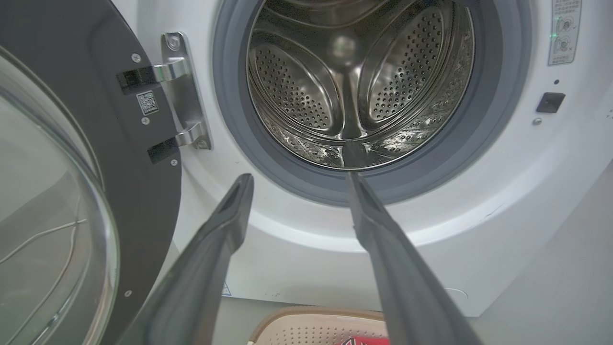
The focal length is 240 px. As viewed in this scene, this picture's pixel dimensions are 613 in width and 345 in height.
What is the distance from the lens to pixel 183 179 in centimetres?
34.6

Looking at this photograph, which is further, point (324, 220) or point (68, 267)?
point (324, 220)

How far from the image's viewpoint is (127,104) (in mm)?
215

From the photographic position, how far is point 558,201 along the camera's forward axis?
0.298m

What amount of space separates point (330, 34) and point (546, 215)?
53.8cm

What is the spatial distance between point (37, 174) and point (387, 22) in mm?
660

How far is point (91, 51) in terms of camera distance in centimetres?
18.1

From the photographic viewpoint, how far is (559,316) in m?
0.492

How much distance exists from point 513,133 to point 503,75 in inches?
3.05

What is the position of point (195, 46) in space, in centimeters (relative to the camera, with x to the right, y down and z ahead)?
(-12.2, -13.4, 26.1)

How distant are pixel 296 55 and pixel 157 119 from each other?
447mm

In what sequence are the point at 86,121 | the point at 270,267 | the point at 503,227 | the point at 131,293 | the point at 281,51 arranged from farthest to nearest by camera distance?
1. the point at 281,51
2. the point at 270,267
3. the point at 503,227
4. the point at 131,293
5. the point at 86,121

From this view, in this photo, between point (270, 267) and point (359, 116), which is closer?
point (270, 267)

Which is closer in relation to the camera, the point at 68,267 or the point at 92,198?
the point at 92,198

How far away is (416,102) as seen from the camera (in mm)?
650

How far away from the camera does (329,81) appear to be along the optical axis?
0.633 m

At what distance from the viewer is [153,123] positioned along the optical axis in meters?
0.242

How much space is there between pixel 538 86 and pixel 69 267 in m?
0.502

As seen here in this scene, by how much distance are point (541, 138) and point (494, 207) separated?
105 mm

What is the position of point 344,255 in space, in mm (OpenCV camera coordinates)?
(67, 150, 402)

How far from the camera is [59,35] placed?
161 mm

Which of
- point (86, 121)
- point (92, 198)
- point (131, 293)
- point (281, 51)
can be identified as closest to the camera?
point (92, 198)

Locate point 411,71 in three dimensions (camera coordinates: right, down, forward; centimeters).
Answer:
(28.1, -25.3, 62.0)
